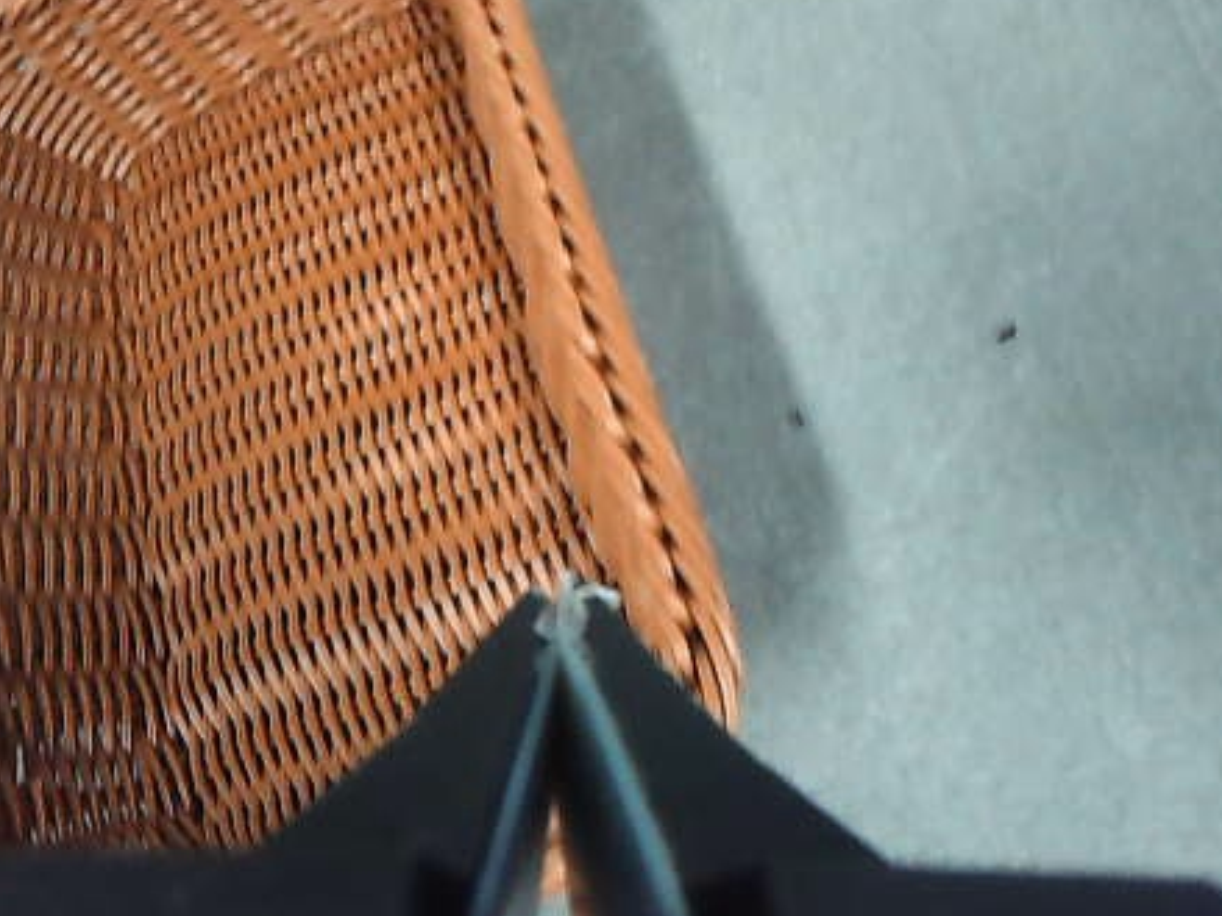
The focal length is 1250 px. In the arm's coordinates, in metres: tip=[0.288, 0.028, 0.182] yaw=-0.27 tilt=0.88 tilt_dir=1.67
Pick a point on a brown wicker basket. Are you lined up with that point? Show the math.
Brown wicker basket: at (282, 388)
Going straight down, the gripper lands at: (878, 798)
Gap right in the picture ≈ -0.151 m
Gap up in the picture ≈ 0.113 m
Picture right, in the arm's axes = (cos(yaw), sin(yaw)) = (cos(-0.27), sin(-0.27)) = (0.964, -0.267)
Picture up, in the arm's axes = (-sin(yaw), cos(yaw)) = (0.267, 0.964)
Move = gap right × picture right + gap up × picture up = -0.151 × (0.964, -0.267) + 0.113 × (0.267, 0.964) = (-0.115, 0.149) m
New position = tip + move = (0.288, 0.028) + (-0.115, 0.149) = (0.173, 0.177) m
Length of the move = √((-0.115)² + 0.149²) = 0.188 m
Lined up (within 0.02 m)? 0.188 ≥ 0.02, so no
